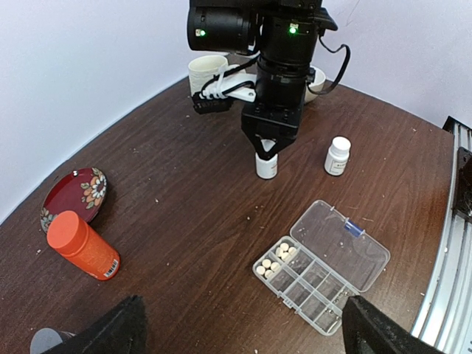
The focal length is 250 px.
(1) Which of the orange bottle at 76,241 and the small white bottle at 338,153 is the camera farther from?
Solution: the small white bottle
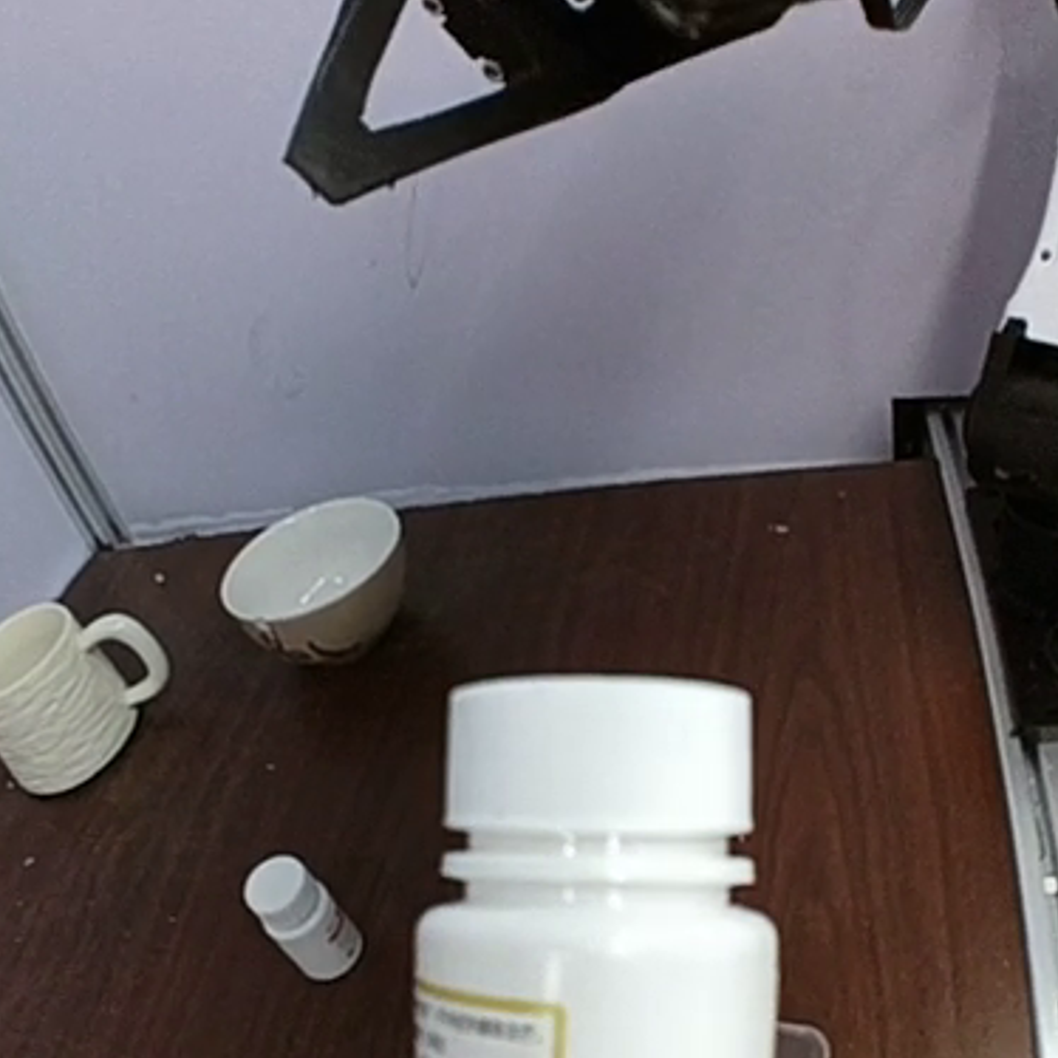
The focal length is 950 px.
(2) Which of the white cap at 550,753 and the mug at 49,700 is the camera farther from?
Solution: the mug
